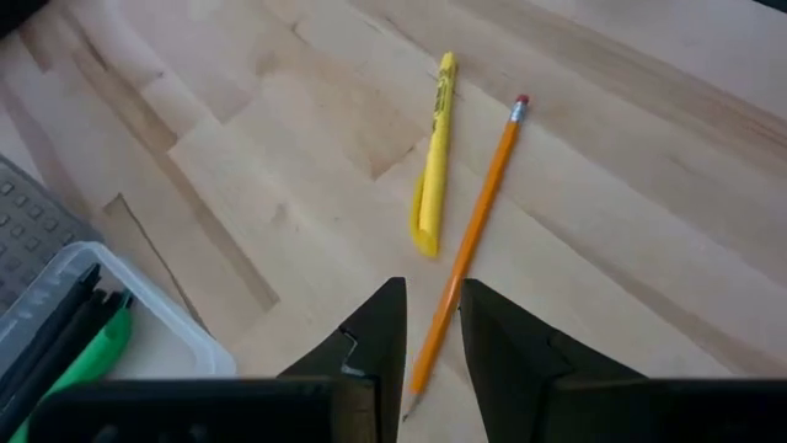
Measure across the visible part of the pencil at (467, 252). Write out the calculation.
Physical size ≈ 19.6 cm
Edges: (404, 419), (526, 97)
Size in the image = sqrt((526 - 404)^2 + (419 - 97)^2) = 344 px
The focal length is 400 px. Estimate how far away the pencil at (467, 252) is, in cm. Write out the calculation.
Distance = focal length * physical size / size in the image = 400 * 19.6 / 344 = 22.8 cm
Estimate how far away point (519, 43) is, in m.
0.266
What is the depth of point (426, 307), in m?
0.218
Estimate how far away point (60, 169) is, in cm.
31.2
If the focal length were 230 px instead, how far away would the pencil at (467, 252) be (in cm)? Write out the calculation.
Distance = focal length * physical size / size in the image = 230 * 19.6 / 344 = 13.1 cm
